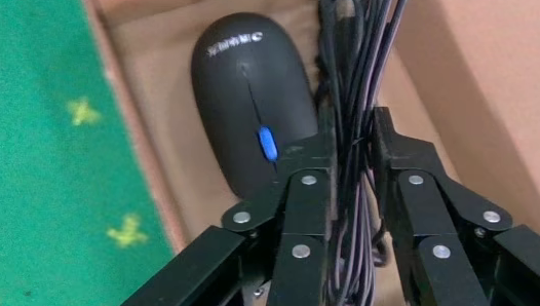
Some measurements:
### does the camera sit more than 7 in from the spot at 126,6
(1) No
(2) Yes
2

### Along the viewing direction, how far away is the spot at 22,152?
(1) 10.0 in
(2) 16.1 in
1

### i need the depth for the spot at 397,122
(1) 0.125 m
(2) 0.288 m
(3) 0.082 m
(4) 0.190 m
2

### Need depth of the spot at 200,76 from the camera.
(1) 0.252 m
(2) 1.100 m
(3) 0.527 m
1

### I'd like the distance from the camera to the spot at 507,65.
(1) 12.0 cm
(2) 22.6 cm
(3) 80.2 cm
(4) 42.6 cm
2

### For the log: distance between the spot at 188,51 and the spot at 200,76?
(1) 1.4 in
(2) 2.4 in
1

